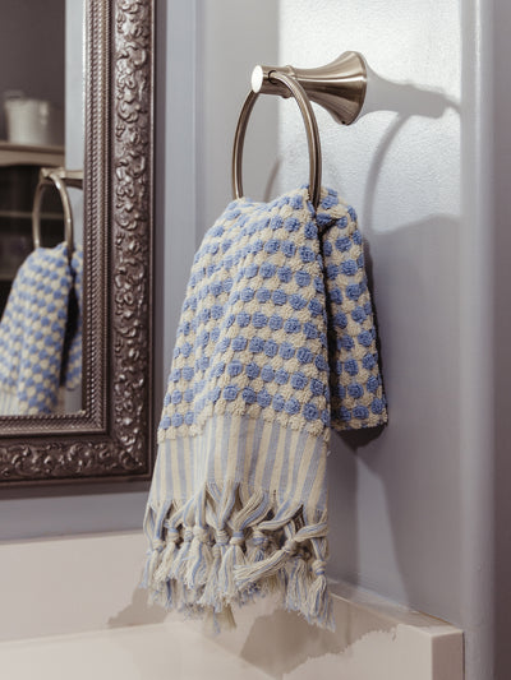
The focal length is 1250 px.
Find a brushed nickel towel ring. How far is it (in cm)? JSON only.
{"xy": [305, 89], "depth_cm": 133.2}
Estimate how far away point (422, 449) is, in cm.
122.3
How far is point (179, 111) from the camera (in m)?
1.723
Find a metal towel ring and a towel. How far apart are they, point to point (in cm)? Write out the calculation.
Metal towel ring: at (308, 129), depth ~ 125.1 cm
Towel: at (261, 410), depth ~ 123.2 cm
Offset in the image plane ~ 28.4 cm
Depth offset = 125.1 - 123.2 = 1.9 cm
Straight-line distance = sqrt(offset in the image plane**2 + depth offset**2) = sqrt(28.4**2 + 1.9**2) = 28.5 cm
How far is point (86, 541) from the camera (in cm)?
158.3
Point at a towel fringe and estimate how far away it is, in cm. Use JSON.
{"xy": [236, 554], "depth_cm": 120.1}
